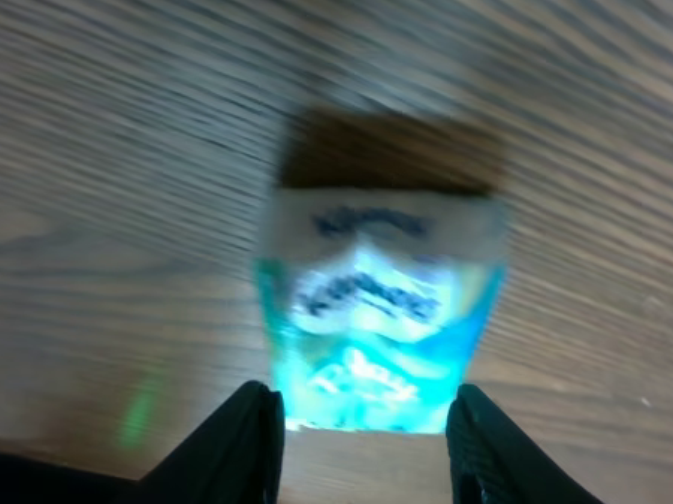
How wide does the hand have to open to take the packet at pixel [379, 266]? In centimetres, please. Leave out the unit. 4.7
